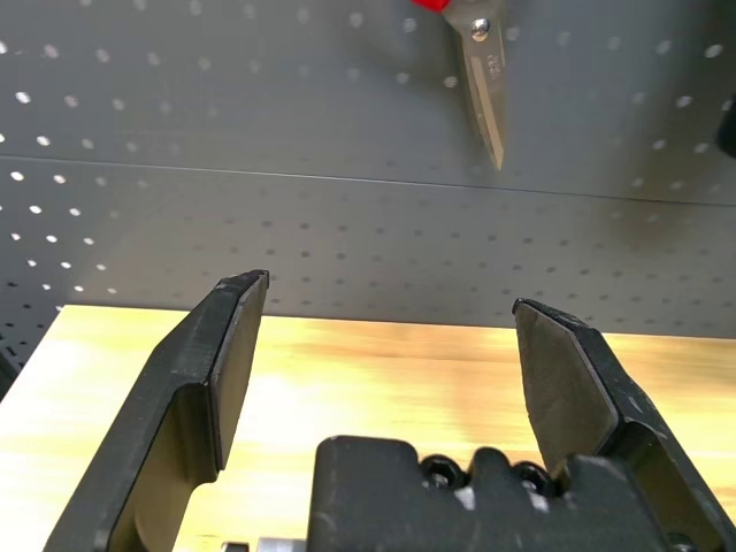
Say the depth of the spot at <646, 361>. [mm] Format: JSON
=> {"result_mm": 311}
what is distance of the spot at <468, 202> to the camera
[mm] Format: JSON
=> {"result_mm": 264}
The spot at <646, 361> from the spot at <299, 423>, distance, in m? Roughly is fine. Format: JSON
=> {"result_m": 0.24}
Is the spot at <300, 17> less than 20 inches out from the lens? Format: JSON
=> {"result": true}
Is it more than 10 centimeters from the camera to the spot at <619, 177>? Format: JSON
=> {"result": true}
